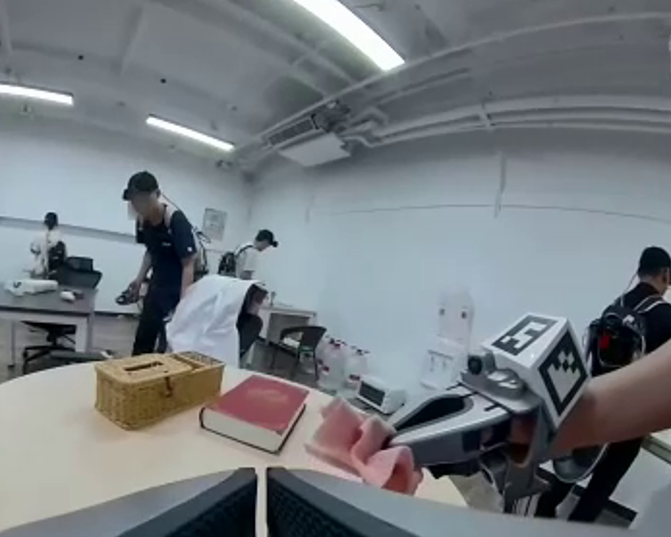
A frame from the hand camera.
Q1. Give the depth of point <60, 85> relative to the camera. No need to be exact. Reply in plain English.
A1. Roughly 2.6 metres from the viewpoint.

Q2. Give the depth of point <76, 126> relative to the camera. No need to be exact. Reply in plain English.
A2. Roughly 3.3 metres from the viewpoint.

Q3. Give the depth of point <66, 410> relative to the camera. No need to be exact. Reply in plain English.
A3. Roughly 0.4 metres from the viewpoint.

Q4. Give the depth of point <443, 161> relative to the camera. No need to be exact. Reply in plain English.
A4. Roughly 3.2 metres from the viewpoint.

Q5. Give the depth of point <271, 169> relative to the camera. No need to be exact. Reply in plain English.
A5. Roughly 5.3 metres from the viewpoint.

